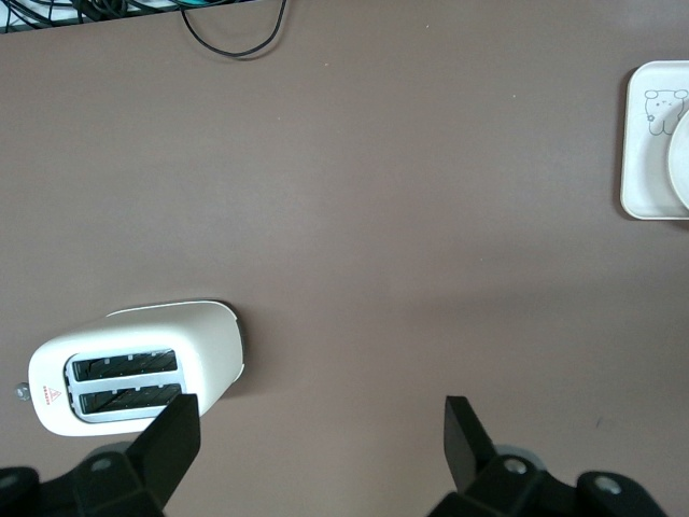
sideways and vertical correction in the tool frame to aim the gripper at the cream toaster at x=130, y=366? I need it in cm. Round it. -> Left by 26 cm and down by 10 cm
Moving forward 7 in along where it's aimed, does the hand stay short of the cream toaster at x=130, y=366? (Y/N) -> Y
